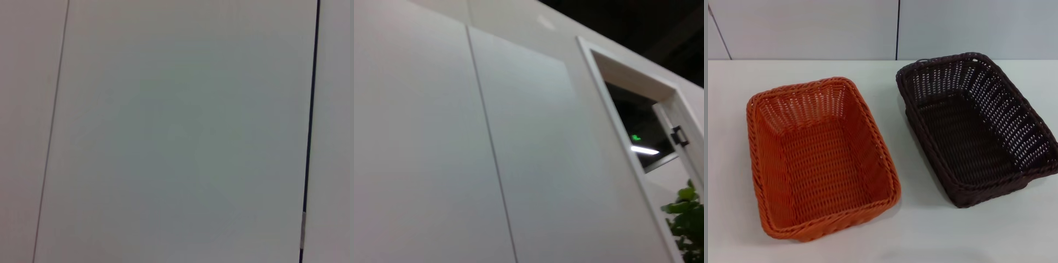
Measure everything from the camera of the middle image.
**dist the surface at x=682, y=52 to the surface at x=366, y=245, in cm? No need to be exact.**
442

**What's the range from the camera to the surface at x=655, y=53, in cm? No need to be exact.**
393

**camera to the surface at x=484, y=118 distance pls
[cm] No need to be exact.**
78

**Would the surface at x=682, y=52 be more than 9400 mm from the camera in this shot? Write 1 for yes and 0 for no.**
0

